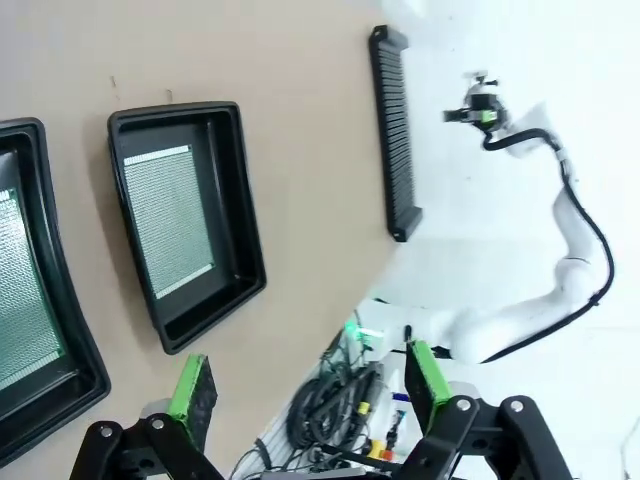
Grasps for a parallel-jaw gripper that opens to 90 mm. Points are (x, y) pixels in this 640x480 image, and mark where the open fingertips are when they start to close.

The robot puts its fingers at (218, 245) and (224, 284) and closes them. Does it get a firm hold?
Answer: No

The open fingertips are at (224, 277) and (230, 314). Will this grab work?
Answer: Yes

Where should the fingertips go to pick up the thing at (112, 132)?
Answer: [[106, 256], [147, 226]]

